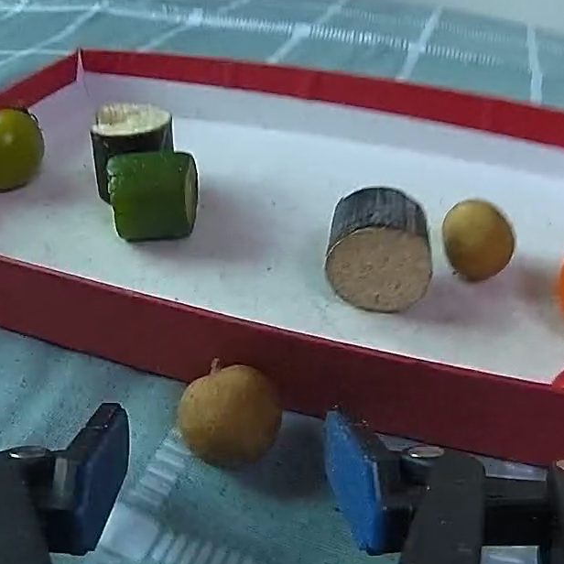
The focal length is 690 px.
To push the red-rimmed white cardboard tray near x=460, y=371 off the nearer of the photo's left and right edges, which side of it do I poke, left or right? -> left
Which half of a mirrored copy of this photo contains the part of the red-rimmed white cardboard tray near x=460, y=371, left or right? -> left
